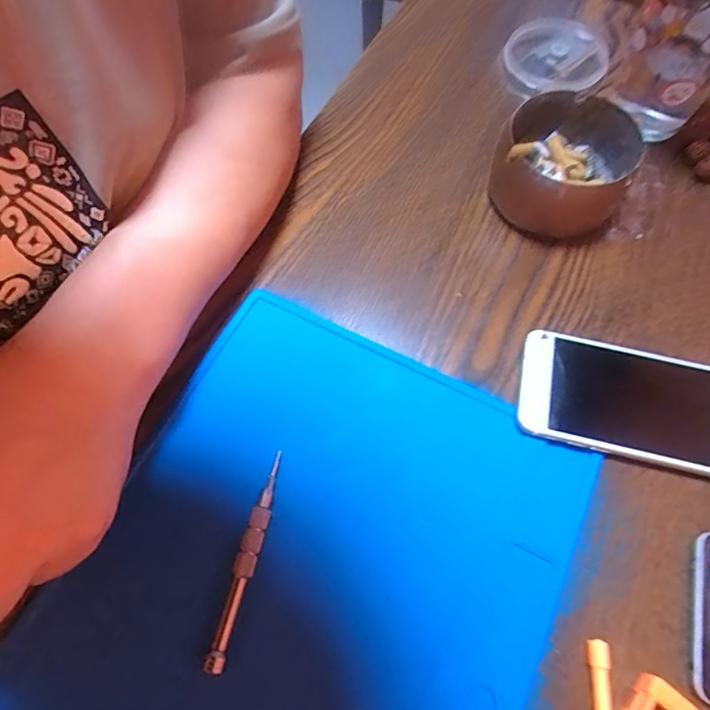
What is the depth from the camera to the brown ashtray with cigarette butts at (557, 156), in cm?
33.3
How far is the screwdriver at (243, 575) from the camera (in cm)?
24.8
